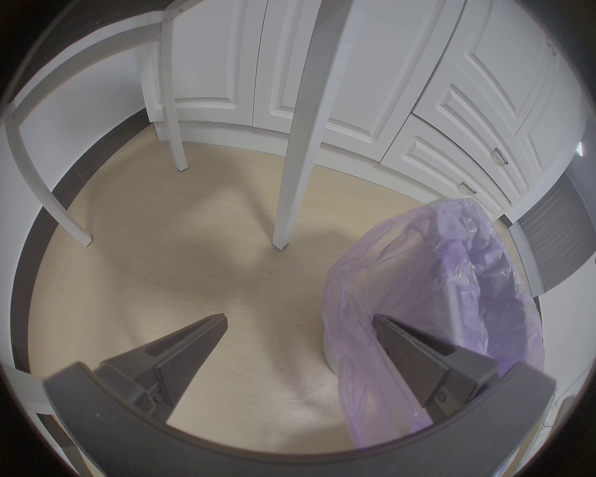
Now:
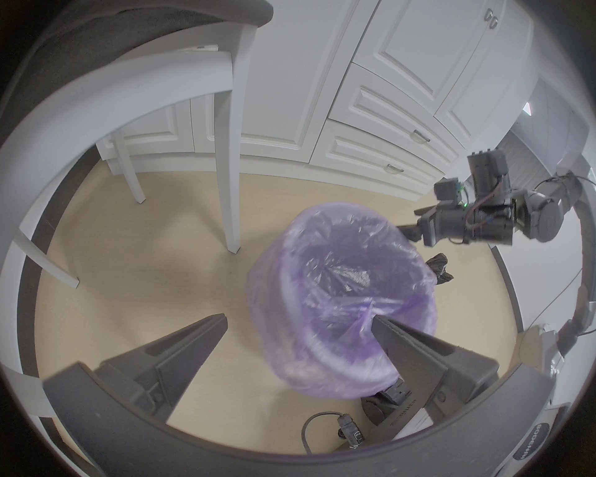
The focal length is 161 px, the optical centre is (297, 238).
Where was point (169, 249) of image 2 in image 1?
[201, 227]
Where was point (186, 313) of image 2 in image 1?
[203, 312]
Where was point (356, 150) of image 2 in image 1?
[433, 158]
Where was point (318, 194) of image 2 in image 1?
[384, 201]
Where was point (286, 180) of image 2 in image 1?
[350, 177]
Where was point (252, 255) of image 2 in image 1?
[302, 256]
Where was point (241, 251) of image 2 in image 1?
[288, 248]
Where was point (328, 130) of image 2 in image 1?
[409, 128]
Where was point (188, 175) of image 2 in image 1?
[241, 152]
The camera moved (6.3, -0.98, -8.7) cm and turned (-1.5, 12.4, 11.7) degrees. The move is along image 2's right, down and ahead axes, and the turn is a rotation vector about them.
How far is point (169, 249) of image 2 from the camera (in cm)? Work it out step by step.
In image 1: (201, 227)
Lens distortion: too large to triangulate
Estimated depth ~ 34.4 cm
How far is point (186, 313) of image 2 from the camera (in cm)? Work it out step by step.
In image 1: (203, 312)
Lens distortion: too large to triangulate
Estimated depth ~ 28.6 cm
